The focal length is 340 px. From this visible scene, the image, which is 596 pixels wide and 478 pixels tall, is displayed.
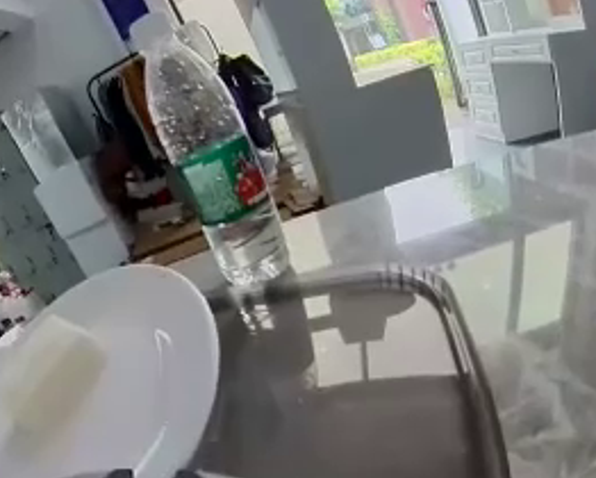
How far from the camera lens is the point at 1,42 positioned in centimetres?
213.0

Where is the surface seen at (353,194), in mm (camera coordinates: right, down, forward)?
(254, -201, 1674)

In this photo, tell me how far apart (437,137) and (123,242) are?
2.221m

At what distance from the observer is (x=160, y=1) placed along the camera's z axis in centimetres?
235.7

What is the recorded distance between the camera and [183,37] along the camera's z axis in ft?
7.507

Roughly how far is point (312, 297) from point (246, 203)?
86mm

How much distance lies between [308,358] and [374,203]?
229 millimetres

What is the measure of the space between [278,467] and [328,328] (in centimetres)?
10.0

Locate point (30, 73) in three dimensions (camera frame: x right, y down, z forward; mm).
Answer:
(-2127, -1577, 2287)

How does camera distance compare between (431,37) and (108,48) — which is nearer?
(108,48)

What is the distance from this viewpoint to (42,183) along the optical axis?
2.209m

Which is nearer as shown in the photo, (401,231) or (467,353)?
(467,353)

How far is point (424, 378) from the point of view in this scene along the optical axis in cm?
17.4

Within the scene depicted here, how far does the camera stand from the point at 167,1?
243.6 cm

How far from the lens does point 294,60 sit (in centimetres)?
143.5

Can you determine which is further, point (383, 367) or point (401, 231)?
point (401, 231)

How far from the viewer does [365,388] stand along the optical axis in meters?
0.177

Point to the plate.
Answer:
(101, 378)
